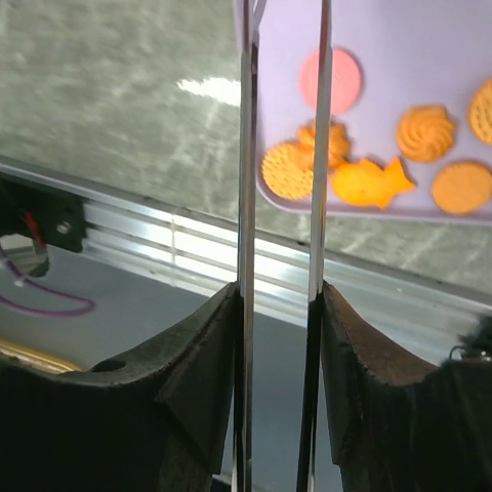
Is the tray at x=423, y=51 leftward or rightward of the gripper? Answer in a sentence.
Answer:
The tray at x=423, y=51 lies to the gripper's right.
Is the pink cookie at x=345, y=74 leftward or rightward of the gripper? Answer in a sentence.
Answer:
The pink cookie at x=345, y=74 lies to the gripper's right.
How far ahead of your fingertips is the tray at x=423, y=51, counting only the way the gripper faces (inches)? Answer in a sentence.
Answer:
Along the tool axis, the tray at x=423, y=51 sits beyond the tool tip by 7.5 in.
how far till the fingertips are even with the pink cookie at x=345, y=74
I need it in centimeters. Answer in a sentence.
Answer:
Depth-wise, along the approach, the pink cookie at x=345, y=74 lies in front of the fingers by 19.3 cm.
